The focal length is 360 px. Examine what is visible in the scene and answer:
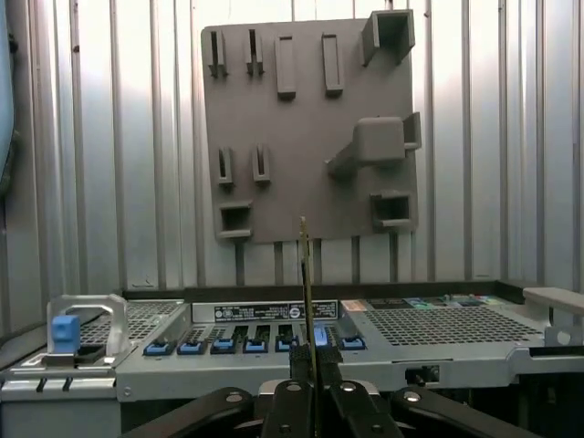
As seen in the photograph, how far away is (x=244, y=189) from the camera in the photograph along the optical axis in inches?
14.19

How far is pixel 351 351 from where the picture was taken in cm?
22.1

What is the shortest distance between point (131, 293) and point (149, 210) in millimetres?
85

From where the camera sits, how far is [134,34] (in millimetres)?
358

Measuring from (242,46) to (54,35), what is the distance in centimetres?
18.8

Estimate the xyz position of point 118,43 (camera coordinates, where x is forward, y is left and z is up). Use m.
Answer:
(0.358, 0.172, 0.181)

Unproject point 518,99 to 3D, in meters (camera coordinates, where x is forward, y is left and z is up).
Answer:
(0.375, -0.239, 0.131)

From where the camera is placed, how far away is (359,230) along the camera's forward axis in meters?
0.366

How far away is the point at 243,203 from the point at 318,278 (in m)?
0.112

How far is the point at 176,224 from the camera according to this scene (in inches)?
14.34

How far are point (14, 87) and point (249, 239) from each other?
0.277 m

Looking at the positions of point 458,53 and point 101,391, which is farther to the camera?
point 458,53

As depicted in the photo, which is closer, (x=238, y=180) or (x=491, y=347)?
(x=491, y=347)

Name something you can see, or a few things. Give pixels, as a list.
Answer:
- ram [306,274]

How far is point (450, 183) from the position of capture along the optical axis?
37.4cm

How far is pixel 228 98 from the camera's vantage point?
0.357 metres

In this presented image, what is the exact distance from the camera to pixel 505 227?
377 millimetres

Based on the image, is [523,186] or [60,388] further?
[523,186]
